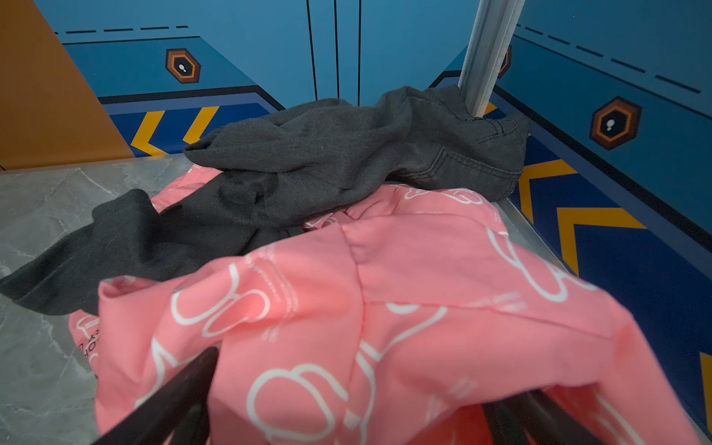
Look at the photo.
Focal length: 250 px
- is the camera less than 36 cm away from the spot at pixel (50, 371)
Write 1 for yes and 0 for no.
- 1
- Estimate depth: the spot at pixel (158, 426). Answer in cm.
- 6.4 cm
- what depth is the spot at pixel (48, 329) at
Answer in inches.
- 8.7 in
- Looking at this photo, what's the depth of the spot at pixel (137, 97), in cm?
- 36.7 cm
